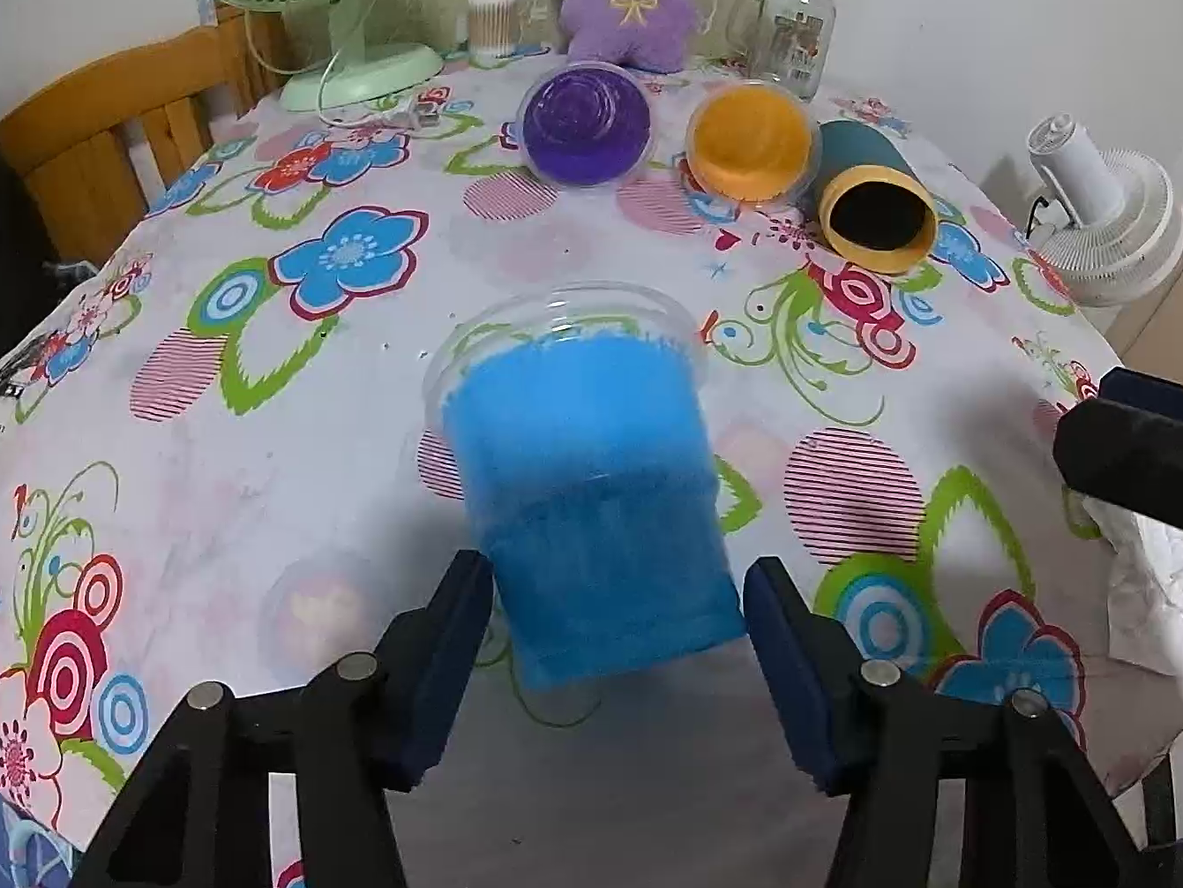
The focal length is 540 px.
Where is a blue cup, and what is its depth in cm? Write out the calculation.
Position in the image: (562, 401)
Endpoints: (467, 507), (711, 454)
Apparent size = √((711 − 467)² + (507 − 454)²) = 250 px
Physical size ≈ 5.6 cm
Distance from the camera = focal length × physical size ÷ apparent size = 540 × 5.6 ÷ 250 = 12.1 cm
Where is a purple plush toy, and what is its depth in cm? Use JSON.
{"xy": [631, 26], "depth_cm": 41.9}
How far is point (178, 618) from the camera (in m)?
0.13
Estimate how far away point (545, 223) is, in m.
0.27
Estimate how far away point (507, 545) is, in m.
0.11
